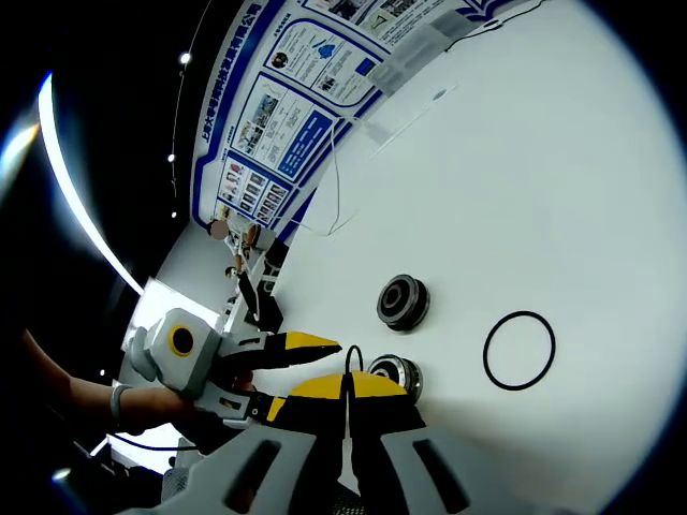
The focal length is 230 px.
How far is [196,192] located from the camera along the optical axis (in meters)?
3.204

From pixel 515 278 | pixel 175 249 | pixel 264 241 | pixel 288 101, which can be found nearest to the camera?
pixel 515 278

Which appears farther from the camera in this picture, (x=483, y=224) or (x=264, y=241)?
(x=264, y=241)

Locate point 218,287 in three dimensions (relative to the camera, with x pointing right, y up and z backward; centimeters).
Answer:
(-255.7, -43.2, -397.5)

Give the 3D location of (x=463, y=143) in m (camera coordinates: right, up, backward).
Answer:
(0.137, 0.145, -0.216)

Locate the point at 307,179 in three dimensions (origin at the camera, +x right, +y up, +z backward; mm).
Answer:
(-508, 1085, -2711)

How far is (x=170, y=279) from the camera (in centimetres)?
351.9

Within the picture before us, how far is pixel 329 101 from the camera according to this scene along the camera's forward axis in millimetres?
1788

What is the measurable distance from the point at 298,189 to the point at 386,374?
3.015 metres

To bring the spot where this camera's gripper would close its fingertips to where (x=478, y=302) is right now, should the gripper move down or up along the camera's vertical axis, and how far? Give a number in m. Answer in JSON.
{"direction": "up", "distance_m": 0.038}

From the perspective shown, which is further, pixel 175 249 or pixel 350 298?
pixel 175 249

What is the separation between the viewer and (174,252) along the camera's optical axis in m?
3.670

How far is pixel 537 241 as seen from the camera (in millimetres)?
103

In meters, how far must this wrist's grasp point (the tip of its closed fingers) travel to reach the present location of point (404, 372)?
0.031

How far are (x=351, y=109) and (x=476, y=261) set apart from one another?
7.501ft

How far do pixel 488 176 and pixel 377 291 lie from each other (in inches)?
6.18

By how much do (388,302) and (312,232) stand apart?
0.477 metres

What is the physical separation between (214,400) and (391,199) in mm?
319

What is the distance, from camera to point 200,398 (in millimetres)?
146

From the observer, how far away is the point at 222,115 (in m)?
1.974

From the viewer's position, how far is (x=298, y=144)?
2.271 meters

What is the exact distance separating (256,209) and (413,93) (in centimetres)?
327.5

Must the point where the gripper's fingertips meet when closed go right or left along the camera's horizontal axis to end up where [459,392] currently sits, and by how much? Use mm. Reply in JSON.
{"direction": "right", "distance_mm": 61}

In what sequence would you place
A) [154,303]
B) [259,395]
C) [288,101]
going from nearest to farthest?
1. [259,395]
2. [288,101]
3. [154,303]

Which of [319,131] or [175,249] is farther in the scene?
[175,249]

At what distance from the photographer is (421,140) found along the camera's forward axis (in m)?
0.317

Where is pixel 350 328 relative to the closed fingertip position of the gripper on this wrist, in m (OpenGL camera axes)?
(-0.001, -0.006, -0.112)
